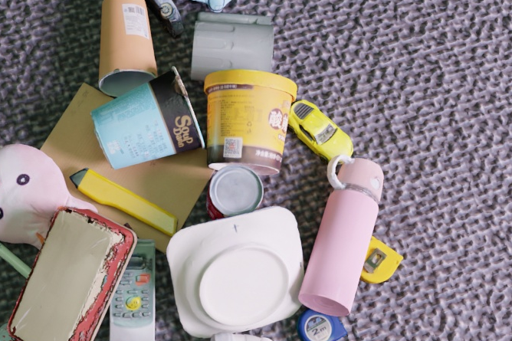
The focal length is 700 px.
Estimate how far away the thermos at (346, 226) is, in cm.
87.9
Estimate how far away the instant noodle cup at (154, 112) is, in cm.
87.8
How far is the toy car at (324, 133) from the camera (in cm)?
94.1
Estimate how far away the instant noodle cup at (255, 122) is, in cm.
89.4
